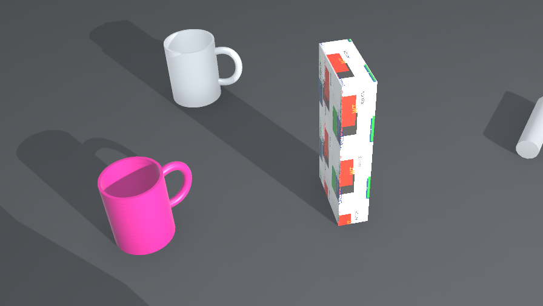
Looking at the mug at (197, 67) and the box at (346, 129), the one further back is the mug.
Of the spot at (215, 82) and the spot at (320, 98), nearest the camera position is the spot at (320, 98).
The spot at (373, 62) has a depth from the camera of 94 centimetres.
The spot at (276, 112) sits 84 centimetres from the camera.
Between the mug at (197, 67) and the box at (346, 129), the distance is 32 centimetres.
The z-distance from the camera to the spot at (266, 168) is 75 centimetres.
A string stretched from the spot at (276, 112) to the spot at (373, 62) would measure 20 centimetres.
